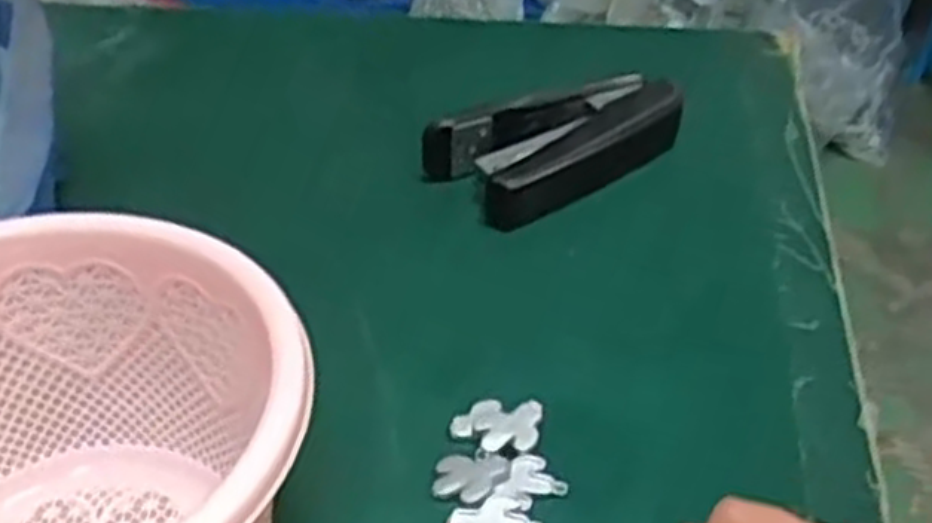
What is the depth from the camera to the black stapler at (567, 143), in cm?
50.3
